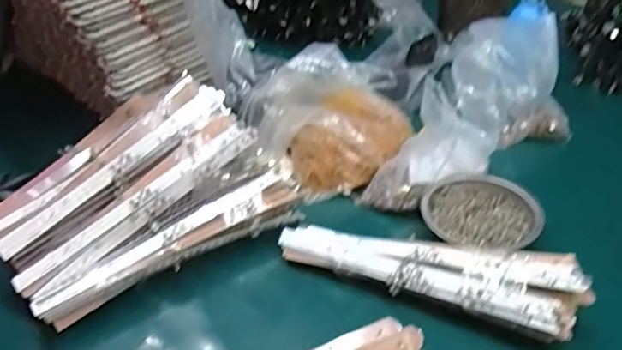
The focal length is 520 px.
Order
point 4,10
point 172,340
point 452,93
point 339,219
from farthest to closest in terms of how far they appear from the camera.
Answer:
point 4,10
point 452,93
point 339,219
point 172,340

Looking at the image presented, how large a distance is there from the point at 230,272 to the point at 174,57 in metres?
0.40

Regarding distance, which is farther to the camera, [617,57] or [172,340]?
[617,57]

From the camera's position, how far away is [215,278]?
568 millimetres

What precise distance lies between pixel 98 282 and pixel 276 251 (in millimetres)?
190

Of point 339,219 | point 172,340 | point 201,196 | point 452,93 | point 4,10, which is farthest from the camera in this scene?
point 4,10

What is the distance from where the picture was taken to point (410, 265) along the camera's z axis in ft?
1.69

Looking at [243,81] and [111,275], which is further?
[243,81]

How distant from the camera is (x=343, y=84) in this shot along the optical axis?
0.70 metres

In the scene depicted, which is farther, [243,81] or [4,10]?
[4,10]

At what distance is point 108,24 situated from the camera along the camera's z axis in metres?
0.73

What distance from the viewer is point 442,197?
0.61m

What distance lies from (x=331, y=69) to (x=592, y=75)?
1.491 feet

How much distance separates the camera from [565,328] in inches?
17.57

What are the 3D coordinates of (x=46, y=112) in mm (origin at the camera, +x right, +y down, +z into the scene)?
(-576, -135, 1123)

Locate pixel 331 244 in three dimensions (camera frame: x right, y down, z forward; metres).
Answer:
(0.022, 0.075, 0.555)

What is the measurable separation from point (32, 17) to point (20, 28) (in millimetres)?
89

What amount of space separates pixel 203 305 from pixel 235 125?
20.0 centimetres

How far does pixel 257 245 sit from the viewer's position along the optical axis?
23.72 inches

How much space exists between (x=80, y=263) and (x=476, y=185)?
46.0 cm

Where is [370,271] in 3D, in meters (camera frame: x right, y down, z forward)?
(0.061, 0.099, 0.529)

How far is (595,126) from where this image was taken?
820mm

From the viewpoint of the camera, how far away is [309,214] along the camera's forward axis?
0.67m
